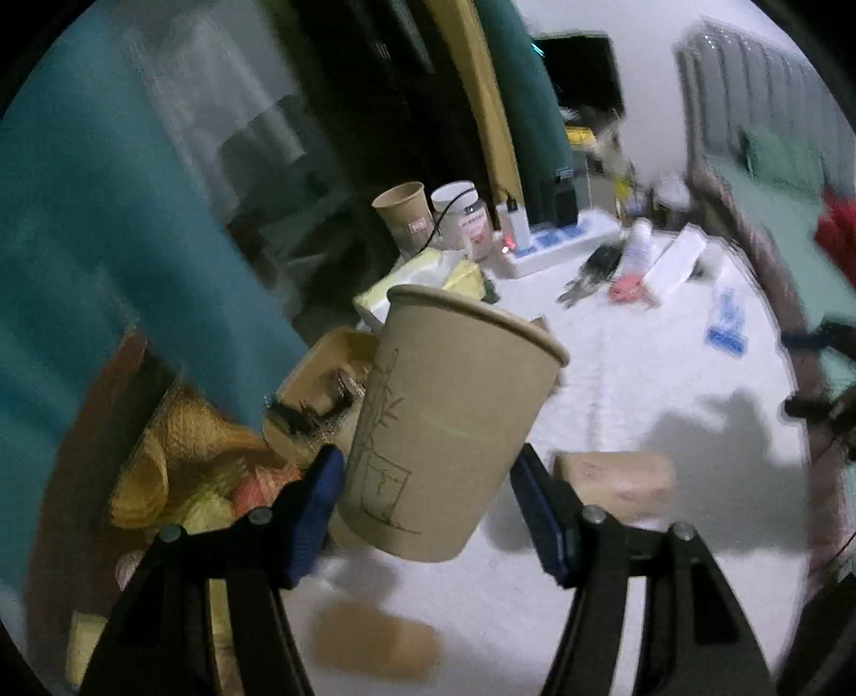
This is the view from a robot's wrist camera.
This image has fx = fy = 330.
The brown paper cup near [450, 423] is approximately 55 mm in width.
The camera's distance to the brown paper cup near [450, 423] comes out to 95 mm.
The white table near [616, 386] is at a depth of 298 mm.
